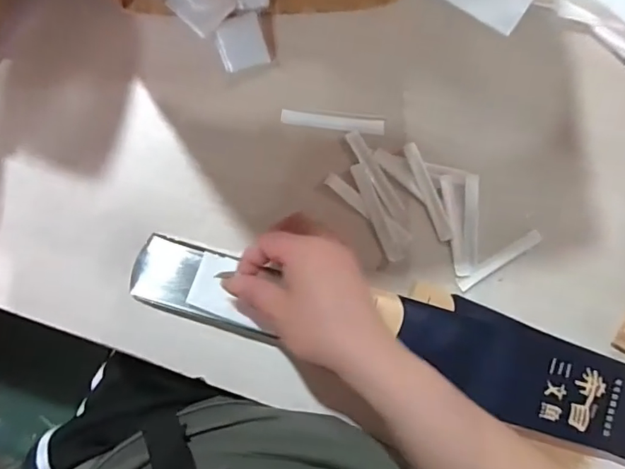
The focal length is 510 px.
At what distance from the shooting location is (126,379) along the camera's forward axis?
42.9 centimetres

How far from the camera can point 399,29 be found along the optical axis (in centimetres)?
45.9

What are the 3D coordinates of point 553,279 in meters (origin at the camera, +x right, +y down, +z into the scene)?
(0.220, 0.041, 0.463)

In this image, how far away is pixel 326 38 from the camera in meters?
0.46

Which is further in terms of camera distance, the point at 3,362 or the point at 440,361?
the point at 3,362

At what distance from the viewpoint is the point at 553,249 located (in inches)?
18.49

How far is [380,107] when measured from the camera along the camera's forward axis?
18.08 inches

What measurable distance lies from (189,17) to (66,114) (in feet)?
0.43

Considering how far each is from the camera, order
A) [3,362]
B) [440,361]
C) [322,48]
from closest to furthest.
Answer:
[440,361] → [322,48] → [3,362]

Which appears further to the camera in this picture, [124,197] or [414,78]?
[414,78]

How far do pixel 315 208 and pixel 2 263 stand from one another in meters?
0.25

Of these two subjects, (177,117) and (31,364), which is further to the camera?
(31,364)

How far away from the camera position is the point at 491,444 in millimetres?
303

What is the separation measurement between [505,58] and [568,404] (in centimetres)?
31.3

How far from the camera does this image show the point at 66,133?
42.1cm

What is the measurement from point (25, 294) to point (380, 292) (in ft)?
0.92

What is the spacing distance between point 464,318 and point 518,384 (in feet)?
0.23

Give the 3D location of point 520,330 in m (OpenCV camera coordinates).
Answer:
(0.177, 0.082, 0.433)

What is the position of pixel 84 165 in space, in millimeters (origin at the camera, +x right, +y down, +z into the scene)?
(-187, -57, 418)

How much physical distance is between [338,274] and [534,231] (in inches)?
9.23

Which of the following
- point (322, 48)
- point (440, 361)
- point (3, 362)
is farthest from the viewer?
point (3, 362)

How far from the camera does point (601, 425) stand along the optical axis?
424mm

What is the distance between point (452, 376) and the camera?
41.6 cm
